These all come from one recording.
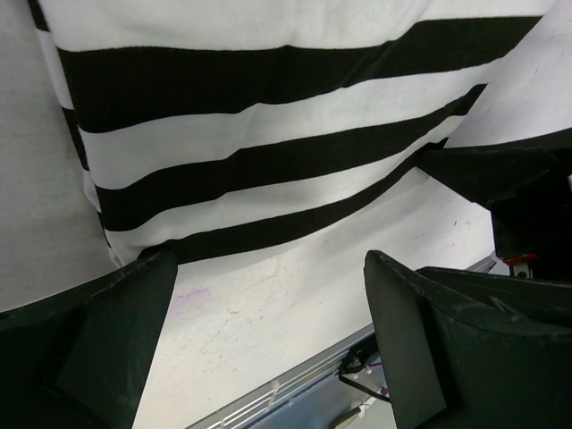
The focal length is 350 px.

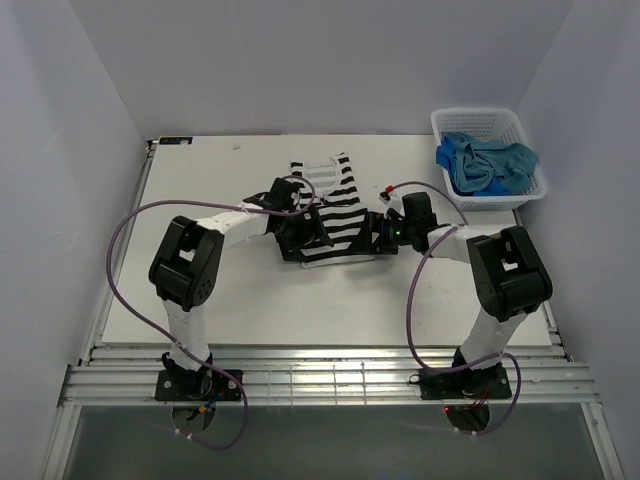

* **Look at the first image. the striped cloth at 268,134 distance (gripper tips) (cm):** 5.1
